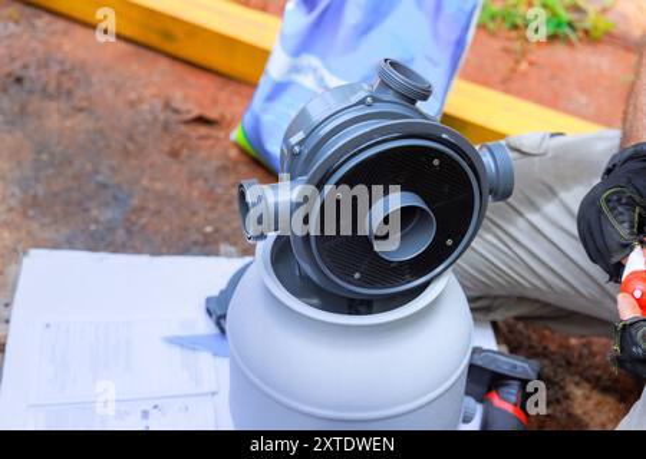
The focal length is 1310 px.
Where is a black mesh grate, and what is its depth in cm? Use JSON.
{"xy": [431, 190], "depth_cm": 146.8}
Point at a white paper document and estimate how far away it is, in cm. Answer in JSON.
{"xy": [118, 360], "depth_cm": 176.3}
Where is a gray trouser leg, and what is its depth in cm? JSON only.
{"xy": [541, 235], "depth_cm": 184.8}
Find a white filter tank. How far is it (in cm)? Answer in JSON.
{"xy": [345, 357], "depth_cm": 150.2}
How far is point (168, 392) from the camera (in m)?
1.74
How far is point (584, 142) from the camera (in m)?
1.86
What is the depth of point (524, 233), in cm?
186.0
